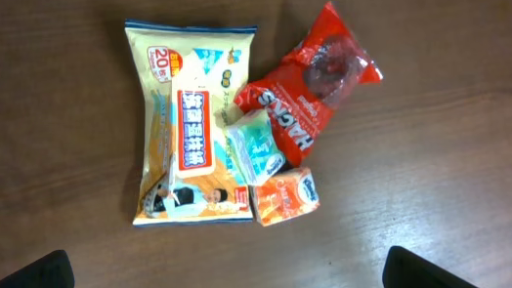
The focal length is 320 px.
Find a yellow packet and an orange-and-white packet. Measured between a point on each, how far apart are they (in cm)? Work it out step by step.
Yellow packet: at (192, 60), depth ≈ 31.9 cm
Orange-and-white packet: at (284, 198), depth ≈ 37.3 cm
Difference in the image plane ≈ 17.9 cm
Depth difference = 37.3 − 31.9 = 5.4 cm
Total distance = √(difference in the image plane² + depth difference²) = √(17.9² + 5.4²) = 18.7 cm
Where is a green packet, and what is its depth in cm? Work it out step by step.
Position in the image: (256, 153)
Opposite edges: (243, 117), (267, 179)
Apparent size = √((267 − 243)² + (179 − 117)²) = 66 px
Actual size ≈ 7.3 cm
Distance = focal length × actual size ÷ apparent size = 320 × 7.3 ÷ 66 = 35.4 cm
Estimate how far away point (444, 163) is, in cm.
44.8
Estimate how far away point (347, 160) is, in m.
0.418
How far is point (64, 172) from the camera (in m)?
0.349
